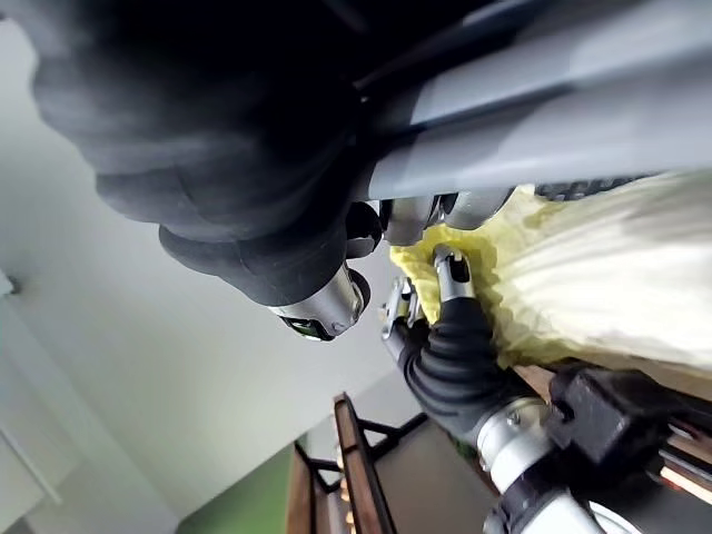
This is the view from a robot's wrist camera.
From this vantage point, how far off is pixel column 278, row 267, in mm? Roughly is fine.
67 mm
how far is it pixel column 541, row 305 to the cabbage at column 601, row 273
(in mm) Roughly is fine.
41 mm
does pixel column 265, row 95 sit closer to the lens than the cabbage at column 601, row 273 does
yes
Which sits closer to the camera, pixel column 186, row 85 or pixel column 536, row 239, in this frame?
pixel column 186, row 85
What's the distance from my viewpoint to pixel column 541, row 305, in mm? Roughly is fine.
235 mm
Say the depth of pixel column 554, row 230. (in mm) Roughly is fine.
232 mm
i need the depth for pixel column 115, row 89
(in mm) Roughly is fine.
41 mm
